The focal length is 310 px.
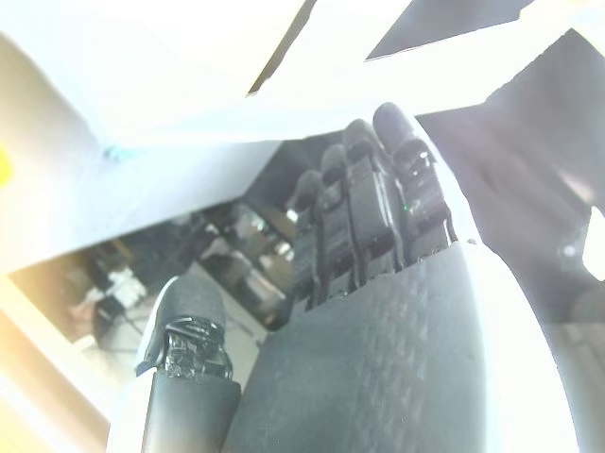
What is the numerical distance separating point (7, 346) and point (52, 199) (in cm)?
33.7

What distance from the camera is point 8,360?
0.470 m

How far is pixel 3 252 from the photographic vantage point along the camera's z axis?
1.077ft

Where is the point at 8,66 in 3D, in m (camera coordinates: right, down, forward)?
(-0.218, -0.121, 0.207)

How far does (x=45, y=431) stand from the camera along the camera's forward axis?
44.1 centimetres

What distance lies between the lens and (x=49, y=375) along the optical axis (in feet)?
1.610

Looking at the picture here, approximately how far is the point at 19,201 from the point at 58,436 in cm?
37.2

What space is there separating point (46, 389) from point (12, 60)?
49.8 centimetres

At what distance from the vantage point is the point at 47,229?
0.360 meters

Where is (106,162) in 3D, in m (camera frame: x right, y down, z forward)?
(-0.247, -0.089, 0.353)

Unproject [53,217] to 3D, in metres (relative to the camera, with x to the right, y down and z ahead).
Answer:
(-0.309, -0.027, 0.351)

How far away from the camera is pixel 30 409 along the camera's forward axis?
17.59 inches

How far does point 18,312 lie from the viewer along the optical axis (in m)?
0.522

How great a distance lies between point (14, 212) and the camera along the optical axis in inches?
11.95

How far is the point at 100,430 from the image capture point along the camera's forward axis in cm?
48.4
